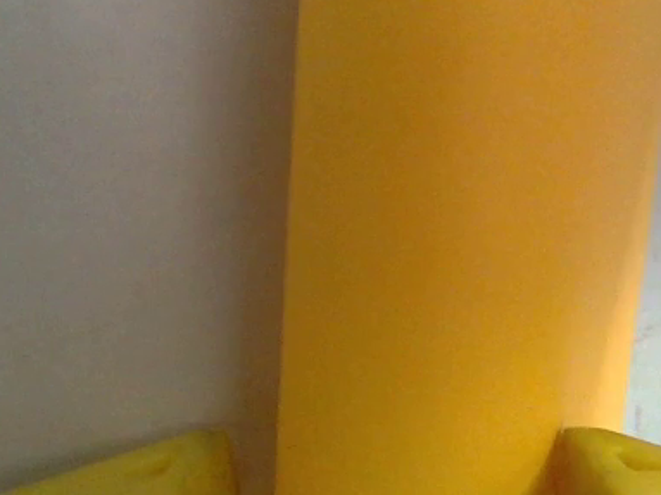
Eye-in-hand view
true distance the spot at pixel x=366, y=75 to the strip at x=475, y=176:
2 cm.
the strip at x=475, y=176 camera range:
9 cm.
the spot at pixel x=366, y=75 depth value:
8 cm.
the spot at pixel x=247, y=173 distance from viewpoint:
9 cm.
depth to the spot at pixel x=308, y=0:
9 cm.
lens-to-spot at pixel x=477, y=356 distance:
9 cm.
